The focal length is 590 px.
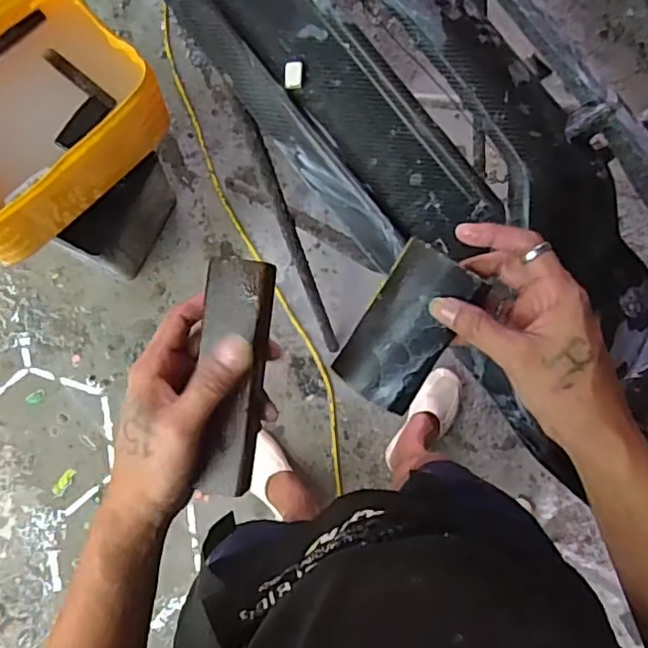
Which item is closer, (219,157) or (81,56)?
(81,56)

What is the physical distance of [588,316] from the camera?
14.11 inches

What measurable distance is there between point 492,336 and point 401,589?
161mm

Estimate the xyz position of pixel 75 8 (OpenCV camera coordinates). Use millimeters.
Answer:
(-393, -498, 934)

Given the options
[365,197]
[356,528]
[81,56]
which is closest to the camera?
[356,528]

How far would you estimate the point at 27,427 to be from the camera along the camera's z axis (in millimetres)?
1332

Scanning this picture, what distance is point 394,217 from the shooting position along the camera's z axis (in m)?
0.612

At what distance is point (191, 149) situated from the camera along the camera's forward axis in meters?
1.441

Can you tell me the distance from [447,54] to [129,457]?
47.2 centimetres

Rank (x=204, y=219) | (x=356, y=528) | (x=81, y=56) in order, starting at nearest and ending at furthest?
(x=356, y=528)
(x=81, y=56)
(x=204, y=219)

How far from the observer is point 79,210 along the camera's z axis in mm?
1038

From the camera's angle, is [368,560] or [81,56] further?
[81,56]

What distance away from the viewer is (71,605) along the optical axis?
346 mm

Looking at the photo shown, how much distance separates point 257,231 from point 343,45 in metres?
0.862

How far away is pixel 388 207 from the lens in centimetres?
61.1

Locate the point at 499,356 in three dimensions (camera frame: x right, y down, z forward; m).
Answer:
(0.109, 0.020, 0.367)

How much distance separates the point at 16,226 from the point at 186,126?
635 millimetres

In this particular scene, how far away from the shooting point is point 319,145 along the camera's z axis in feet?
1.969

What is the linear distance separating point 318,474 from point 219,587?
889mm

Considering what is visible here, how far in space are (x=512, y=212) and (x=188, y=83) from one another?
1.097m

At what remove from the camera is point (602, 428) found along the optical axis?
345 millimetres

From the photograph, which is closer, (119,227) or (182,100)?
(119,227)

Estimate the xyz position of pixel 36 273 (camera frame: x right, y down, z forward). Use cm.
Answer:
(-65.7, -11.5, 135.2)
